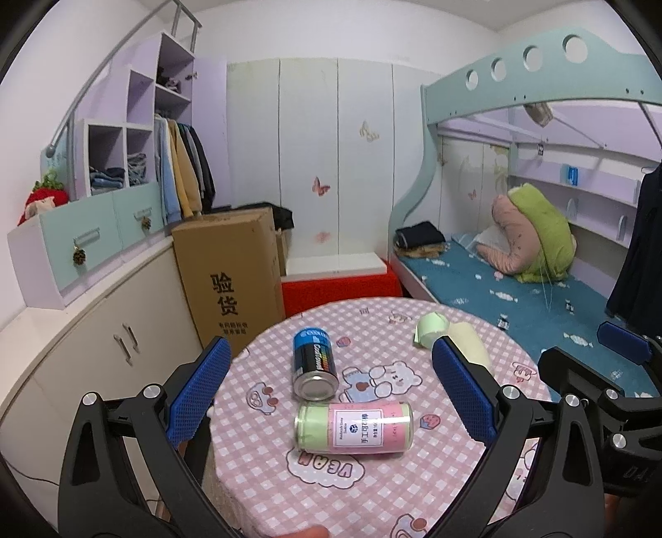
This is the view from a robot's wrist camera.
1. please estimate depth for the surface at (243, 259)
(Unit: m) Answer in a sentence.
From the lens, the surface at (243, 259) is about 1.055 meters away.
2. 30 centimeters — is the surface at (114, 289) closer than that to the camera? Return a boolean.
false
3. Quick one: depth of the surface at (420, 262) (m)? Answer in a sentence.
Seen from the camera, the surface at (420, 262) lies at a depth of 1.549 meters.
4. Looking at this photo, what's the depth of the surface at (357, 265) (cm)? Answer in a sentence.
The surface at (357, 265) sits 166.5 centimeters from the camera.
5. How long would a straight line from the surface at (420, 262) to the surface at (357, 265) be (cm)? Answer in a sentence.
Between the surface at (420, 262) and the surface at (357, 265), the distance is 41.4 centimeters.
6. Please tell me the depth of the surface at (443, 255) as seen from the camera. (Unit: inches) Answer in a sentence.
The range from the camera to the surface at (443, 255) is 65.2 inches.
